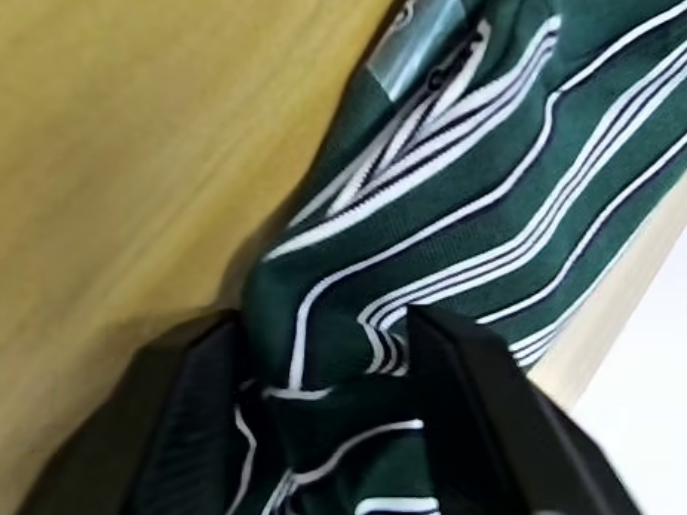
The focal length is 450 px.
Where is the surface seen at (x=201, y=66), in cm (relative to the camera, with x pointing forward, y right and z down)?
(7.8, -2.4, -3.3)

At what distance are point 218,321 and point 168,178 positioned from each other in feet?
0.095

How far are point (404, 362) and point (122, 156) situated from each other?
0.069m

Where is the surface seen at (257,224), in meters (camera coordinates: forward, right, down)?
(0.096, -0.018, -0.007)

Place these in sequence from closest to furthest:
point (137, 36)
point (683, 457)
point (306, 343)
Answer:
point (137, 36) < point (306, 343) < point (683, 457)

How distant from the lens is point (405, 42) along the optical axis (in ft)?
0.336

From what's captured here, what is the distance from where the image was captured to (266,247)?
0.321 feet

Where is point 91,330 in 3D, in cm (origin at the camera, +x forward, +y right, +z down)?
(7.9, -4.4, 1.3)

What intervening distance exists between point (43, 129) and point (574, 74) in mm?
118

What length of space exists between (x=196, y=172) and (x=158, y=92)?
0.048ft

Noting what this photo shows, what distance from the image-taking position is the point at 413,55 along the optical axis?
10.3cm

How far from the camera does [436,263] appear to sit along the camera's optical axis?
0.341 feet

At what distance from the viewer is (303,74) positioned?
92 millimetres

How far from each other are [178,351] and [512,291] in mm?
86

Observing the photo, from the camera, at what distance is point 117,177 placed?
74 millimetres

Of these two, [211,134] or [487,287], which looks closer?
[211,134]

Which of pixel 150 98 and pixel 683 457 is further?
pixel 683 457

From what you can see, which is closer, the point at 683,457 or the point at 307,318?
the point at 307,318

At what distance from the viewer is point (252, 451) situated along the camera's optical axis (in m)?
0.096

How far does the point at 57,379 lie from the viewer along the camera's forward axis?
0.077 meters

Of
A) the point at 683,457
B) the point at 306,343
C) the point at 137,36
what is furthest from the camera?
the point at 683,457

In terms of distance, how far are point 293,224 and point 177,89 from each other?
0.108 feet

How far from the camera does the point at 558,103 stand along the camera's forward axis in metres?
0.115
